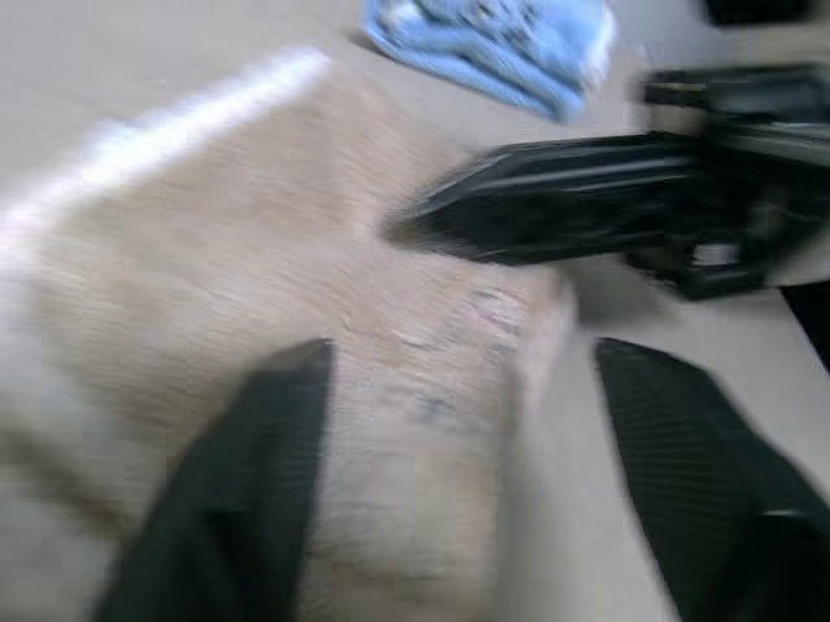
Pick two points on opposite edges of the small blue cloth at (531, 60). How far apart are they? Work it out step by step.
Actual size ≈ 13.3 cm
Edges: (398, 60), (608, 60)
Apparent size = 608 - 398 = 210 px
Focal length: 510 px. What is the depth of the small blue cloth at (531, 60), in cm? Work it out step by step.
Depth = focal length * actual size / apparent size = 510 * 13.3 / 210 = 32.3 cm
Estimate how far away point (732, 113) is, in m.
0.119
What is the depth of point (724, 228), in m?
0.134
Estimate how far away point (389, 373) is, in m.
0.114
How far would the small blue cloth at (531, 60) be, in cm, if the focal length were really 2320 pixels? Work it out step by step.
Depth = focal length * actual size / apparent size = 2320 * 13.3 / 210 = 146.9 cm
